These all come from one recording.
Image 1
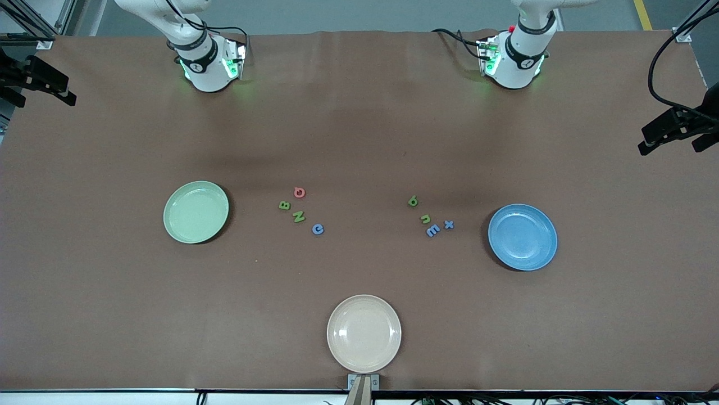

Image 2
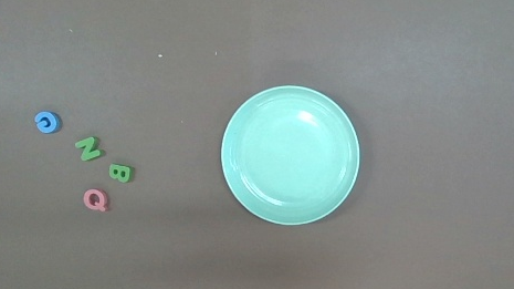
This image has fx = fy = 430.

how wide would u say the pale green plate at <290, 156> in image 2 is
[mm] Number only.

198

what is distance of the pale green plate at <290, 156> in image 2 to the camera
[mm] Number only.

633

